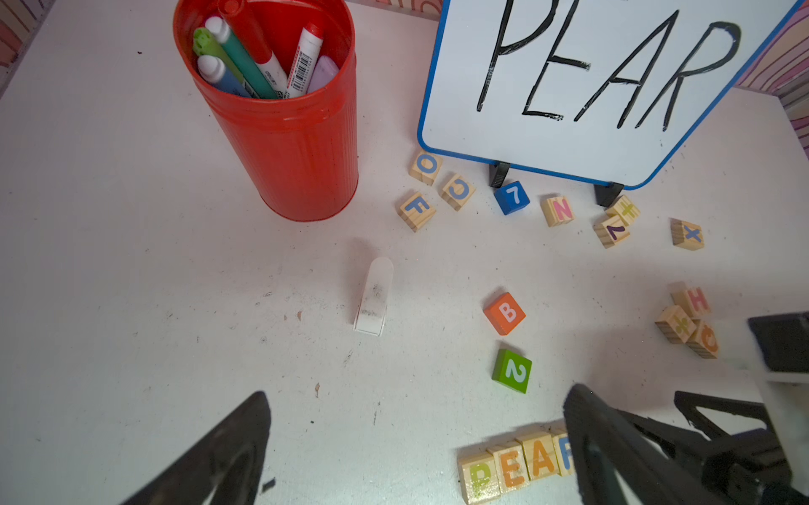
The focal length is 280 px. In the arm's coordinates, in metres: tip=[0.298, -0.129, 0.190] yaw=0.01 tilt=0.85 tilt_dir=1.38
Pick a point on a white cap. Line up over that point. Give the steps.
White cap: pixel (372, 297)
Where the gripper would land: (363, 379)
Gap right in the image ≈ 0.003 m
Gap up in the image ≈ 0.064 m
Image right, in the arm's axes = (cos(yaw), sin(yaw)) = (cos(0.01), sin(0.01)) = (1.000, 0.010)
Image up, in the arm's axes = (-sin(yaw), cos(yaw)) = (-0.010, 1.000)
Move = gap right × image right + gap up × image up = 0.003 × (1.000, 0.010) + 0.064 × (-0.010, 1.000) = (0.002, 0.064) m
New position = tip + move = (0.298, -0.129) + (0.002, 0.064) = (0.300, -0.065) m
Distance to move = √(0.002² + 0.064²) = 0.064 m
Lined up before moving (within 0.02 m)? 0.064 ≥ 0.02, so no
